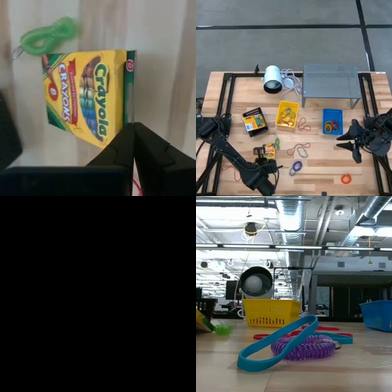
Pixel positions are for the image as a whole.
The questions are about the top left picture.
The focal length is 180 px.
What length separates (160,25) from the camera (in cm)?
13.1

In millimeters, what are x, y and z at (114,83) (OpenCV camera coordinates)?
(10, -9, 109)

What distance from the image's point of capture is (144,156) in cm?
7.7

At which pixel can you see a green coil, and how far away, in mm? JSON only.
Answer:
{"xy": [47, 35], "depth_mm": 181}

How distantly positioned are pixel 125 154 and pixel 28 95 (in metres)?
0.18

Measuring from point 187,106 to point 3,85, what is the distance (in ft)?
0.70

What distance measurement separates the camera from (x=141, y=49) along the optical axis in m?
0.14

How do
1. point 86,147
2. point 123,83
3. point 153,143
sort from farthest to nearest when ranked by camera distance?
1. point 86,147
2. point 123,83
3. point 153,143

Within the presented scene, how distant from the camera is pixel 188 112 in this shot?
0.13 m

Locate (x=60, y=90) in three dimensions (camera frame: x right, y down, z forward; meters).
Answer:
(-0.030, -0.006, 0.151)

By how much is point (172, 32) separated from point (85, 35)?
77mm

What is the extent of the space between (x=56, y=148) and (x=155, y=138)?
0.16m

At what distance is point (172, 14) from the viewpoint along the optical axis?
0.13 metres

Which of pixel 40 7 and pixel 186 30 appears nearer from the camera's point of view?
pixel 186 30

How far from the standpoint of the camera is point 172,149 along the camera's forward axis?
0.07m

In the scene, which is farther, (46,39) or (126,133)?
(46,39)

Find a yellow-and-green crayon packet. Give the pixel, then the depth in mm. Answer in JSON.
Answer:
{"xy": [87, 98], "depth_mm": 128}

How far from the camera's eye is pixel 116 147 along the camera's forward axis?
70 millimetres

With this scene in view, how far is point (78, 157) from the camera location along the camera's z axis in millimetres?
200
